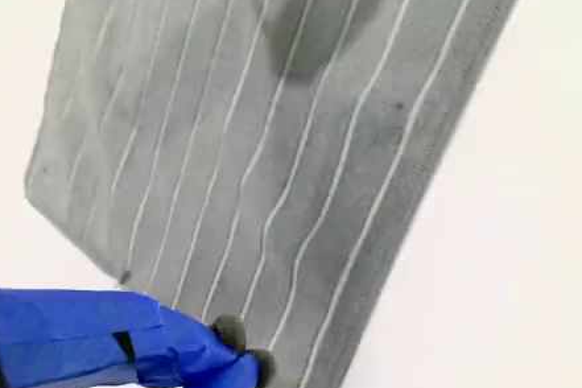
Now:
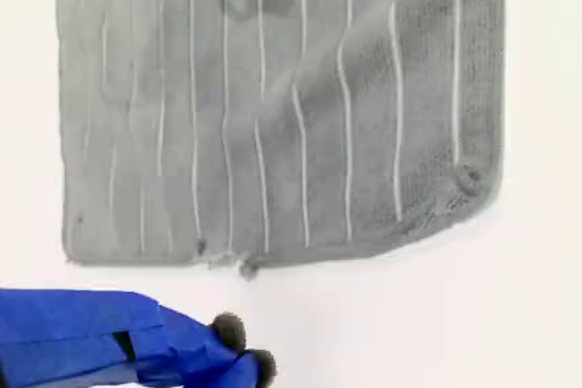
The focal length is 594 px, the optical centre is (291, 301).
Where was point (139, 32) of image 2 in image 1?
out of view
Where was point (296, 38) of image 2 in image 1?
out of view
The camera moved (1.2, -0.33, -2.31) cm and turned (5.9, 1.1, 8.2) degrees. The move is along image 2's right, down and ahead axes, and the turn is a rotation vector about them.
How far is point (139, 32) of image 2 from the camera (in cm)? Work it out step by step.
In image 1: out of view, so can't triangulate
Depth by eye ≈ 34.1 cm
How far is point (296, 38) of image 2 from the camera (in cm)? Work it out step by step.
In image 1: out of view, so can't triangulate
Depth by eye ≈ 27.2 cm
